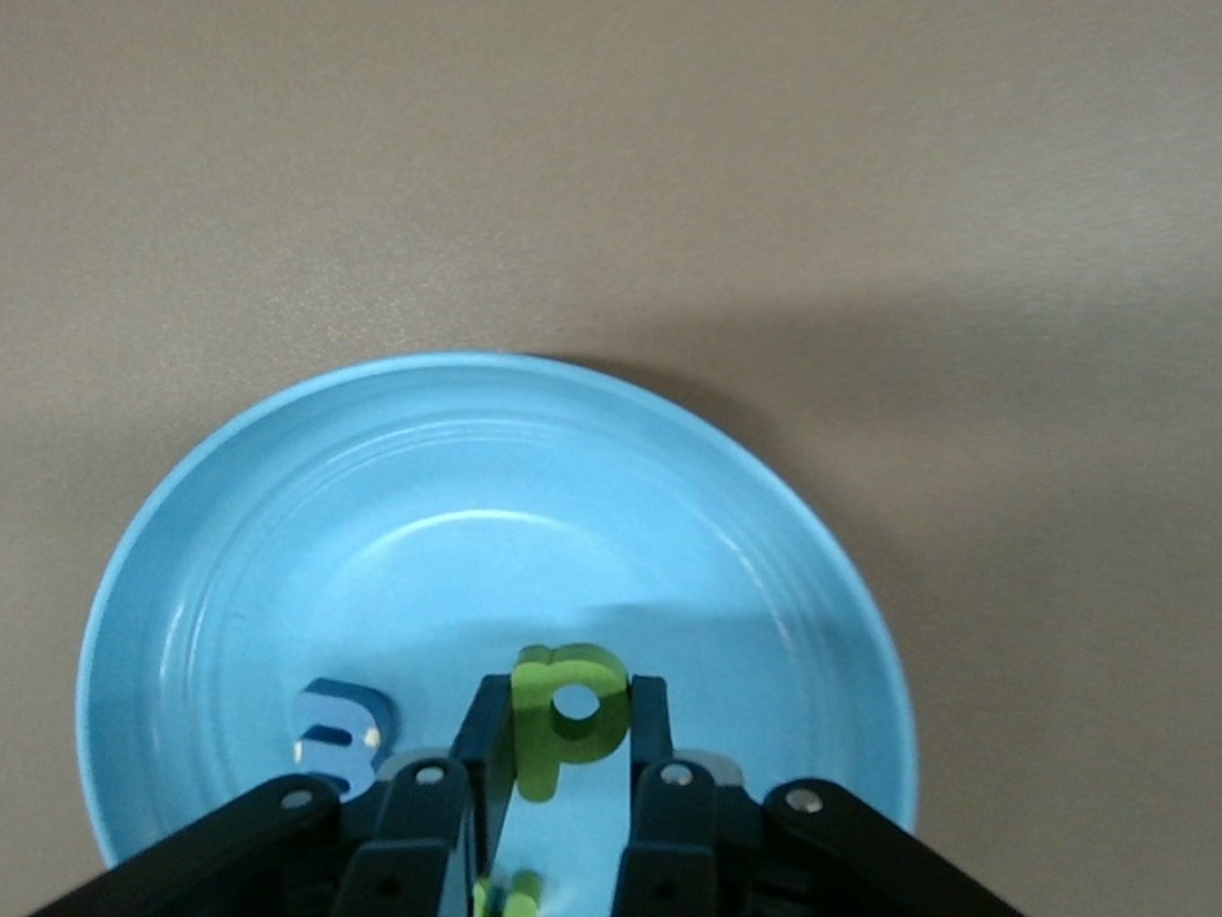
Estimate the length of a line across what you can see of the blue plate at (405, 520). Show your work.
Real size: about 17.7 cm
Edges: (92, 616), (860, 581)
Size in the image = sqrt((860 - 92)^2 + (616 - 581)^2) = 769 px
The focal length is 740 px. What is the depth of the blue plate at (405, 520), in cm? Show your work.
Depth = focal length * real size / size in the image = 740 * 17.7 / 769 = 17.0 cm
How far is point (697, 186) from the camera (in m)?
0.174
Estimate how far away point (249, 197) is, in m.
0.183
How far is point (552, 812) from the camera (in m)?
0.198
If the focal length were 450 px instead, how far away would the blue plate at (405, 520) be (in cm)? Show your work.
Depth = focal length * real size / size in the image = 450 * 17.7 / 769 = 10.4 cm
